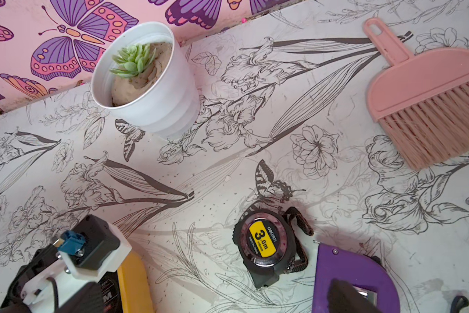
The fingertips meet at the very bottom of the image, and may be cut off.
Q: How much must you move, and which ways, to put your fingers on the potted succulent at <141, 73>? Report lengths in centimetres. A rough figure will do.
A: Left by 10 cm, up by 3 cm, forward by 27 cm
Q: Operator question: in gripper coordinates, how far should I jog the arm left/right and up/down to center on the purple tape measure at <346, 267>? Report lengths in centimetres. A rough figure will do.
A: Right by 12 cm, down by 9 cm
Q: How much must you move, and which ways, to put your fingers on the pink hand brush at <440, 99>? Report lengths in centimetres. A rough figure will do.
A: Right by 24 cm, up by 2 cm, forward by 20 cm
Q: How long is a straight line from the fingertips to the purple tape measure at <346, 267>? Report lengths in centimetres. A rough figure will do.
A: About 18 cm
